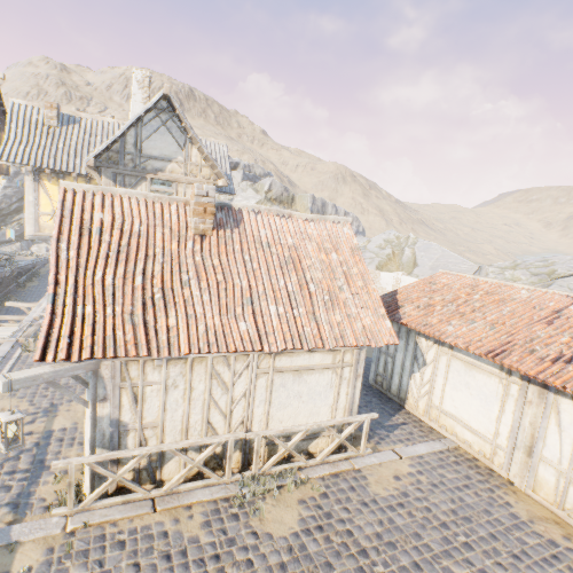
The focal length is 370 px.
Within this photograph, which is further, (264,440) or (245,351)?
(264,440)

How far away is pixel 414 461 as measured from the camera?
30.9ft

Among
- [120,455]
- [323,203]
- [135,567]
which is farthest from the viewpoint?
[323,203]

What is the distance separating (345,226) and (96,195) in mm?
6796

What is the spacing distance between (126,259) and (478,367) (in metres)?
9.26

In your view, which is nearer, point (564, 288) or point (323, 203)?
point (564, 288)

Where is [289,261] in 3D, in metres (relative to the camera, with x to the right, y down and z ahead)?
(0.08, -0.64, 9.56)

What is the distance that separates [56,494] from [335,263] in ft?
26.6

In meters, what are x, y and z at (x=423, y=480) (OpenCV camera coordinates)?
(3.27, 4.63, 8.70)

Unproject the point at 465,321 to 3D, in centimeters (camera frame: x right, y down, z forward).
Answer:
(516, 100, 1048)

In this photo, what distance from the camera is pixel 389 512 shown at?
7.57 m

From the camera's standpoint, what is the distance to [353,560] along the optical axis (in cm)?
637

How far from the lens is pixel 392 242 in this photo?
40646 mm

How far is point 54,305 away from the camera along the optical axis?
22.1 feet

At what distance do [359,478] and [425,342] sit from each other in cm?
494

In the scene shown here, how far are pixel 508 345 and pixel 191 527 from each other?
7.99 m

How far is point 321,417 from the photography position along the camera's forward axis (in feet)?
29.3

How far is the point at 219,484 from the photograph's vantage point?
7.82 meters

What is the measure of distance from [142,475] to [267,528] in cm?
269

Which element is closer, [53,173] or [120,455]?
[120,455]

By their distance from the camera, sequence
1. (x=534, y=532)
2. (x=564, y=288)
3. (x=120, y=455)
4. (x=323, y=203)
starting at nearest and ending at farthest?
(x=120, y=455)
(x=534, y=532)
(x=564, y=288)
(x=323, y=203)

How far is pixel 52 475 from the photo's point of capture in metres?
7.68

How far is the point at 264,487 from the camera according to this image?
7.88m
